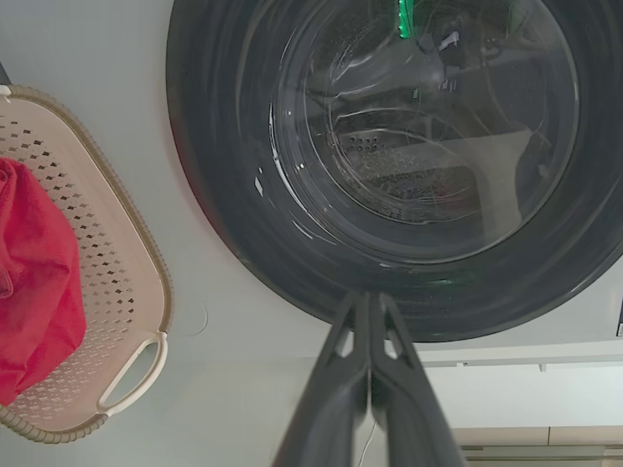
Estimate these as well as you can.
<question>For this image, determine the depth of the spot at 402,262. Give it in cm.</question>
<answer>45.6</answer>
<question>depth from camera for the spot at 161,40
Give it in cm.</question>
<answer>42.4</answer>
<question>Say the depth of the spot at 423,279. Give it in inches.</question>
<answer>17.2</answer>
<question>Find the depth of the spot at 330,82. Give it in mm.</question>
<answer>436</answer>
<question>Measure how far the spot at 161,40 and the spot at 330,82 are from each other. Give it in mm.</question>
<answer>164</answer>
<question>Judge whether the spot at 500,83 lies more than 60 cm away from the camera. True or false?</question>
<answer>false</answer>
